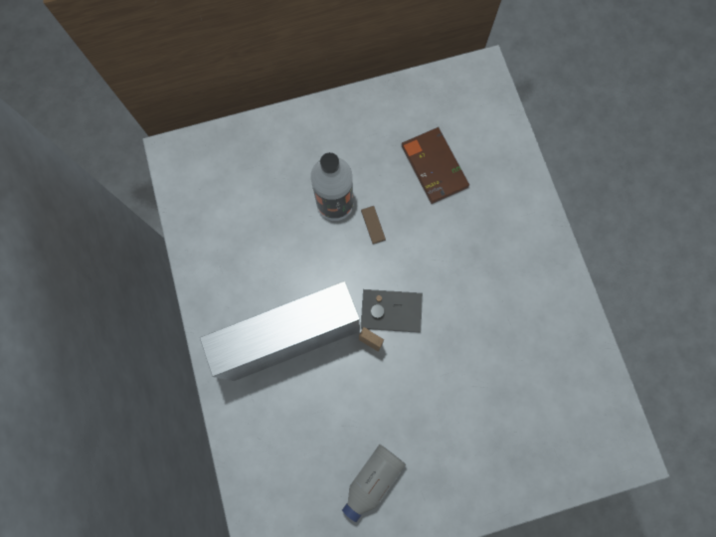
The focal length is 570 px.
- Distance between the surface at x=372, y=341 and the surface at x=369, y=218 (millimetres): 244 mm
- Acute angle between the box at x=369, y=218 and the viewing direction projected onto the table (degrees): 17°
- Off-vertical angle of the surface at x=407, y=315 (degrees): 90°
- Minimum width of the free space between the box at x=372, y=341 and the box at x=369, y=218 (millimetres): 163 mm
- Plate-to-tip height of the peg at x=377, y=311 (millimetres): 16 mm
